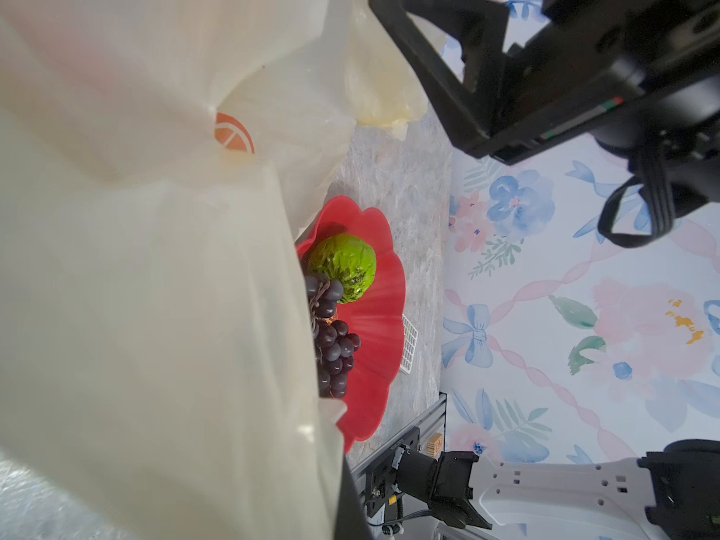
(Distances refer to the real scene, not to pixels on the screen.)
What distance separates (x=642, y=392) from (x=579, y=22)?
0.727 metres

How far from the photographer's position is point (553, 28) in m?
0.145

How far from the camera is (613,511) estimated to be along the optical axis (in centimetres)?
31.7

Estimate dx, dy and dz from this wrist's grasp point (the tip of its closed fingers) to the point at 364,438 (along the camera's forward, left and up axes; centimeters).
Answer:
(24.6, -1.4, -12.4)

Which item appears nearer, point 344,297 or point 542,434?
point 344,297

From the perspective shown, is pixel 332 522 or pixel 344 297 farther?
pixel 344 297

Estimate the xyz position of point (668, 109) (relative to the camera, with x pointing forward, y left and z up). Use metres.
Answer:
(0.127, -0.112, 0.055)

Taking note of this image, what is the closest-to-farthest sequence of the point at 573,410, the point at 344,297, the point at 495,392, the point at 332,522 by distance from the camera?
the point at 332,522 → the point at 344,297 → the point at 573,410 → the point at 495,392

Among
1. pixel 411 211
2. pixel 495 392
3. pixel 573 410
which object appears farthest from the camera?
pixel 495 392

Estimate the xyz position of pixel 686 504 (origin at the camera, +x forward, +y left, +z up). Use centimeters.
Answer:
(28.5, -27.5, -18.7)

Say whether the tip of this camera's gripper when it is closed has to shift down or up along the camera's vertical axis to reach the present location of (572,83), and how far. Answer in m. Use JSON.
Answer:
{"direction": "up", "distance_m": 0.117}

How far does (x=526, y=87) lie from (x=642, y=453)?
29.94 inches

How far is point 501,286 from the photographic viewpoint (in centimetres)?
76.4

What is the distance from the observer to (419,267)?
62.2 centimetres

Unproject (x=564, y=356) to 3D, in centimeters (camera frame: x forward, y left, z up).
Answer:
(68.9, -42.7, -17.3)

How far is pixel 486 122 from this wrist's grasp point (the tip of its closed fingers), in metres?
0.151

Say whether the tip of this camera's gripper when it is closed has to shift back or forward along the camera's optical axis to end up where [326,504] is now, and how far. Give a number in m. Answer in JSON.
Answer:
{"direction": "back", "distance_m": 0.027}

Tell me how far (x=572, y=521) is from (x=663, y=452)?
0.377ft

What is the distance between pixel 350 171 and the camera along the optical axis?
0.397 meters

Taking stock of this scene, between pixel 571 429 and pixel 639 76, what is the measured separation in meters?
0.755

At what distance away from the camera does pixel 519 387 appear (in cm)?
72.5

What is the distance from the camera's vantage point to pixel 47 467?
0.142 m

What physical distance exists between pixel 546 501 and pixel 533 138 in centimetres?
39.4

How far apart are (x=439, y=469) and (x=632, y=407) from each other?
1.392 ft

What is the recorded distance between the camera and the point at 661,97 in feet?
0.378

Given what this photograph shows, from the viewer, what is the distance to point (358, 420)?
0.348m

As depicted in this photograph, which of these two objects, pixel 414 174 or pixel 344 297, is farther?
pixel 414 174
